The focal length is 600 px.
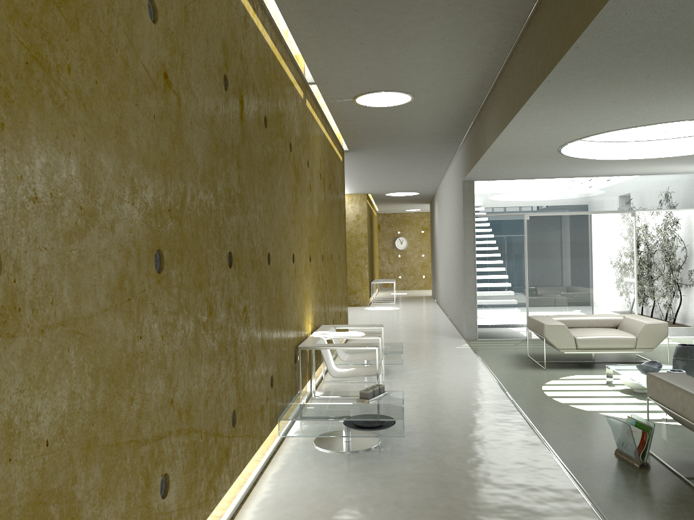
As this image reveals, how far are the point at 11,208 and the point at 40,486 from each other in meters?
0.73

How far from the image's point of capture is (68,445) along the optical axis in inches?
67.9

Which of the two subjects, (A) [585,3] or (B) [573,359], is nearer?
(A) [585,3]

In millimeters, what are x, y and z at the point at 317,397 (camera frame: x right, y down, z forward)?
(-243, 1133, 4961)

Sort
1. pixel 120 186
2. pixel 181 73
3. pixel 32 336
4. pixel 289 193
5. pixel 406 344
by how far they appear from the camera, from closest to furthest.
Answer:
1. pixel 32 336
2. pixel 120 186
3. pixel 181 73
4. pixel 289 193
5. pixel 406 344

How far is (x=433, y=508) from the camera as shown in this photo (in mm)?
3441

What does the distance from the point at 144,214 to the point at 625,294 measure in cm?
939

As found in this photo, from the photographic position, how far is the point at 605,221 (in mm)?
9957

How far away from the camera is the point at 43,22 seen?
1.65 meters

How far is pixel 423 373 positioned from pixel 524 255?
372 centimetres

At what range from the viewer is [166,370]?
245 centimetres

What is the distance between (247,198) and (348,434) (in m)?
1.83

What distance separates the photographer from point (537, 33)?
14.9ft

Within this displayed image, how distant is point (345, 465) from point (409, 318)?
9.81 metres

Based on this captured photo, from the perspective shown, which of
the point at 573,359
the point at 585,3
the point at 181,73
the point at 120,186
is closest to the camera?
the point at 120,186

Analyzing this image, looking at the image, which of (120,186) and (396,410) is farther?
(396,410)

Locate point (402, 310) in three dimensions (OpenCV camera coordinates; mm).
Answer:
(1471, 1344, 16001)

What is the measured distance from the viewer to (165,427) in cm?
243

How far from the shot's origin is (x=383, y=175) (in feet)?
45.2

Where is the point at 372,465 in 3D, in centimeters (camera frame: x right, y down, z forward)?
(18, 143, 417)

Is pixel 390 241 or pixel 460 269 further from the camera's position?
pixel 390 241

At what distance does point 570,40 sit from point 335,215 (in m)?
5.58

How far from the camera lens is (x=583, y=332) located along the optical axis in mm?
7643
